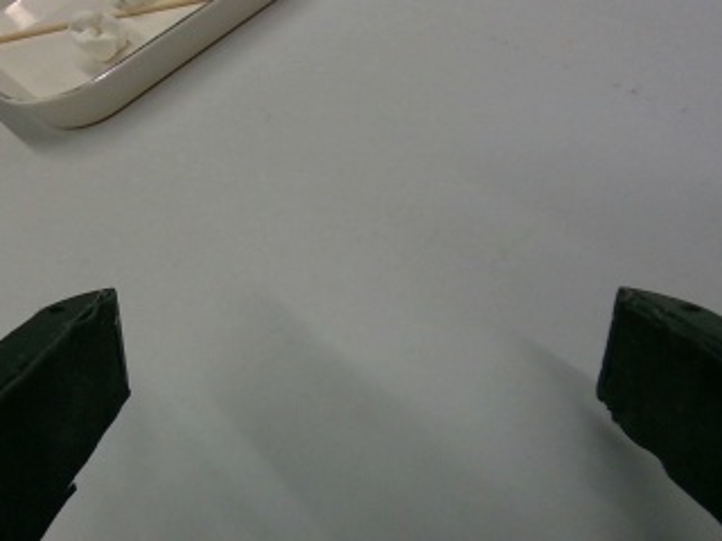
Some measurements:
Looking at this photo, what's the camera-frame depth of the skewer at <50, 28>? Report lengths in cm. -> Around 22 cm
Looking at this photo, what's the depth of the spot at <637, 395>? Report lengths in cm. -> Around 8 cm
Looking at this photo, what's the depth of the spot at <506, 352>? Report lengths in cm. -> Around 11 cm
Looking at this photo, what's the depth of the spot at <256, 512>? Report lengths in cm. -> Around 10 cm
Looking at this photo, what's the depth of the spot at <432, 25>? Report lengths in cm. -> Around 19 cm
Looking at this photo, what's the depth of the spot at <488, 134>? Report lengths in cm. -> Around 15 cm
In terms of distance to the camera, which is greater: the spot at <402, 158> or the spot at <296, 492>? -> The spot at <402, 158>
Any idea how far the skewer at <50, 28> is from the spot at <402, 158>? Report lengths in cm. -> Around 20 cm
